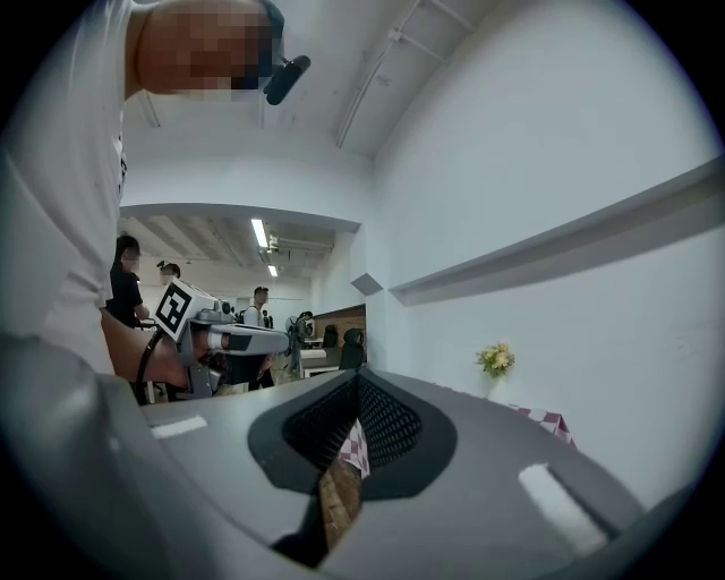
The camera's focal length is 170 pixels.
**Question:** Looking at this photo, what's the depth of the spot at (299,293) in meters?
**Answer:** 6.34 m

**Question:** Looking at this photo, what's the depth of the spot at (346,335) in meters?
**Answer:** 1.68 m

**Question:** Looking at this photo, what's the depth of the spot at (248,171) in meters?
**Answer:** 1.25 m

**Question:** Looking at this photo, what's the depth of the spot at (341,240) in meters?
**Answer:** 3.16 m

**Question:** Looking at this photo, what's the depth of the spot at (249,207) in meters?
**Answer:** 1.24 m

